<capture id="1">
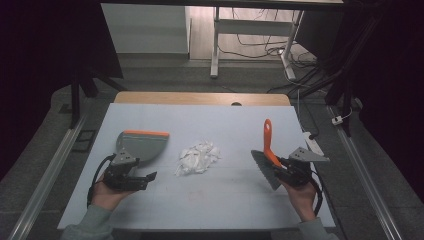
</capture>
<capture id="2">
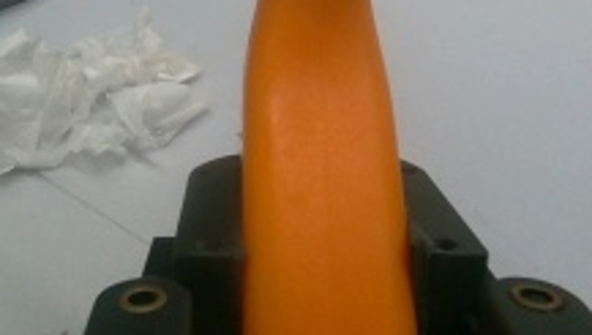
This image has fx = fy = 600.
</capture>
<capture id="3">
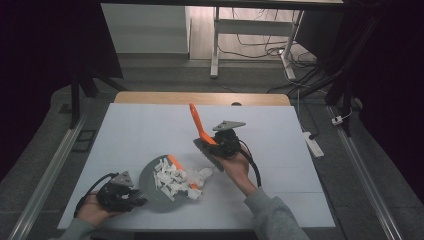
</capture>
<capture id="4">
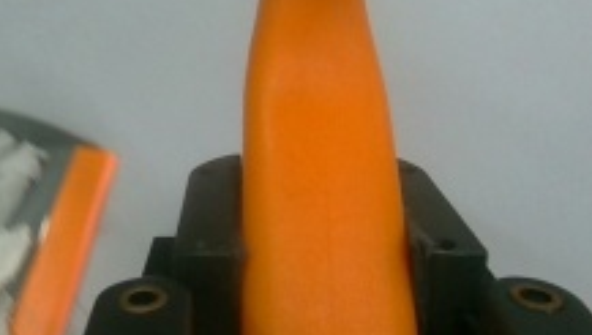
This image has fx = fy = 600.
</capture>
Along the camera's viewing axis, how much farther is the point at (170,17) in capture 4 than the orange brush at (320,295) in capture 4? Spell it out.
Twenty-one centimetres.
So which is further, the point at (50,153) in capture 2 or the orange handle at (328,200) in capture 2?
The point at (50,153) in capture 2.
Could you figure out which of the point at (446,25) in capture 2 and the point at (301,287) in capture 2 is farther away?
The point at (446,25) in capture 2.
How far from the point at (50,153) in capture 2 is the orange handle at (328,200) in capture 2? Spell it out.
Twenty-four centimetres.
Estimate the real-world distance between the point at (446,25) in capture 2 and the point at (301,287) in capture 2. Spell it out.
Thirty centimetres.
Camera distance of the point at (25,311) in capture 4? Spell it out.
Twenty centimetres.
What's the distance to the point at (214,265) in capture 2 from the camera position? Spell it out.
Eight centimetres.
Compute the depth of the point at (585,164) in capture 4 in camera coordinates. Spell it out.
Twenty-three centimetres.
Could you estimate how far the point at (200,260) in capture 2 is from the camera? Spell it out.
Eight centimetres.
